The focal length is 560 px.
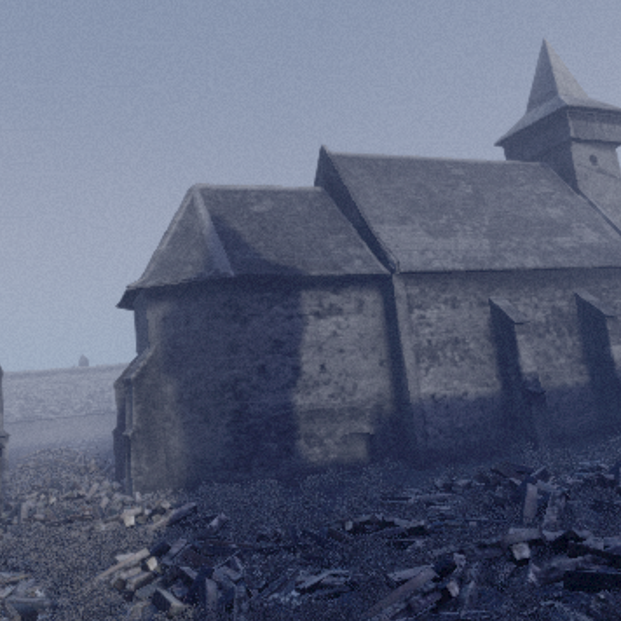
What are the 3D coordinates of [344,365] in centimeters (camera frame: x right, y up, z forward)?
(107, -195, 2018)

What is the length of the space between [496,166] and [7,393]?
5861cm

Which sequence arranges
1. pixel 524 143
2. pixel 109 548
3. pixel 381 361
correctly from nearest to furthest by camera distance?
pixel 109 548 → pixel 381 361 → pixel 524 143

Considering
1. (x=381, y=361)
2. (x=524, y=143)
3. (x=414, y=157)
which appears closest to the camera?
(x=381, y=361)

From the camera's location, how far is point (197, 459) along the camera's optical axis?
1832cm

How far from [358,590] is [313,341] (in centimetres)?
1192

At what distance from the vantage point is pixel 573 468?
17085 millimetres

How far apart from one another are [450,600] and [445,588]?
0.31 meters

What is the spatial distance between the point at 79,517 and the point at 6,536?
190cm

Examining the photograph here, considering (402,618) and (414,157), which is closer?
(402,618)

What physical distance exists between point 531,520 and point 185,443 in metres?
11.2

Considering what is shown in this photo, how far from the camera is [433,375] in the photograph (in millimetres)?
20949

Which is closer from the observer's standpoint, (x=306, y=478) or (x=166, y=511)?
(x=166, y=511)

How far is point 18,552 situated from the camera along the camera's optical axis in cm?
1074

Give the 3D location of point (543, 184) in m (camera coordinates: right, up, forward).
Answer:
(10.93, 6.09, 29.31)

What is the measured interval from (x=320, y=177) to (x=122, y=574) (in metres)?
20.0

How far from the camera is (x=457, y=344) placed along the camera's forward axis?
2168 cm

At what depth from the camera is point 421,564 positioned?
898 cm

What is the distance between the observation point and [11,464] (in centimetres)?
3589

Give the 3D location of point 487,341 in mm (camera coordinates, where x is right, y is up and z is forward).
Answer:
(6410, -1155, 22321)

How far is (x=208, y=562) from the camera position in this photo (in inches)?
359

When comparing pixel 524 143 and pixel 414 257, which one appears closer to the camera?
pixel 414 257

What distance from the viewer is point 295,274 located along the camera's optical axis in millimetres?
19312
